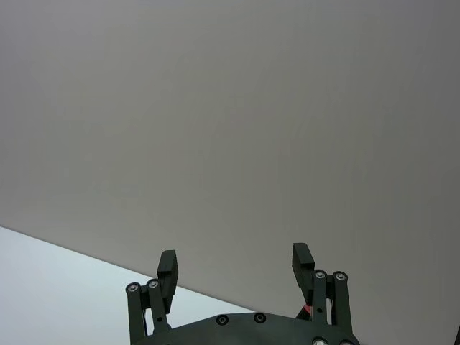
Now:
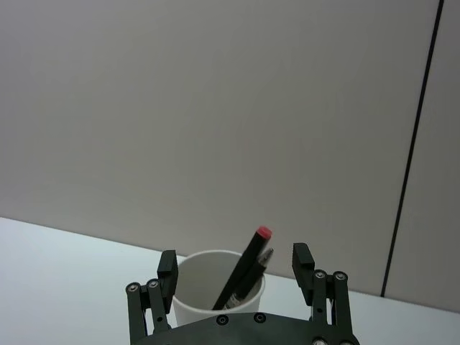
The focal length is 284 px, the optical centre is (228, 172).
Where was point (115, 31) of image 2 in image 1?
[146, 49]
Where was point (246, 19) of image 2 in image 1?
[297, 37]
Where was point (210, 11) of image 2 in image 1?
[254, 28]
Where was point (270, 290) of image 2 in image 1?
out of view
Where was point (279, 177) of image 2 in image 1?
[328, 221]
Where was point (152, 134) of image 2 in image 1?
[182, 162]
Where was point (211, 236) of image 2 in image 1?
[243, 279]
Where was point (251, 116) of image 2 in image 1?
[297, 149]
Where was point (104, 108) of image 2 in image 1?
[131, 131]
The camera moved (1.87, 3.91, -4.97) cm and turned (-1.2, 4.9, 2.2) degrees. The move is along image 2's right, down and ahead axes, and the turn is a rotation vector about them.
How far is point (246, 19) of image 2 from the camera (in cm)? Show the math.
Same point in image 1: (297, 37)
Lens distortion: small
Corrected for the turn = (297, 37) rotated by (1.2, -4.9, -2.2) degrees = (267, 30)
Shift in x = 267 - 246 = 21 px
Pixels from centre = 267 - 228 = 39 px
Depth = (focal length · move right - pixels from centre · move ahead) / shift = (284 · 1.87 - 39 · (-4.97)) / 21 = (531.08 - (-193.83)) / 21 = 724.91 / 21 = 34.5 cm
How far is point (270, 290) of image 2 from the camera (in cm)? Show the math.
Same point in image 1: out of view, so can't triangulate
Depth by eye ≈ 39.9 cm
